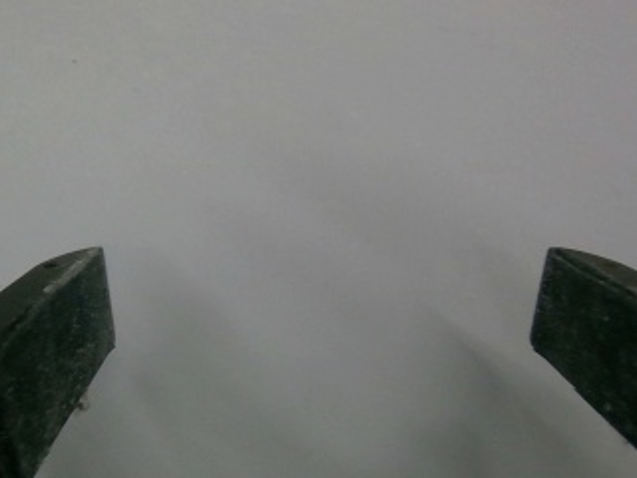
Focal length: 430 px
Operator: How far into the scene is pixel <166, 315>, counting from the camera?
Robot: 4.4 in
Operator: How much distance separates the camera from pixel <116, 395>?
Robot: 4.0 in
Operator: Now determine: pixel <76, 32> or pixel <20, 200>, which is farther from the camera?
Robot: pixel <76, 32>
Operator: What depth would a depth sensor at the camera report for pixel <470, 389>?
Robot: 4.4 in
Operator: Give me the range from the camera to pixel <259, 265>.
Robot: 4.8 in
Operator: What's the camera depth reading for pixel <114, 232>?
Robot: 4.8 in
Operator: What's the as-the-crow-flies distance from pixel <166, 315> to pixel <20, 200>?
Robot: 2.4 in
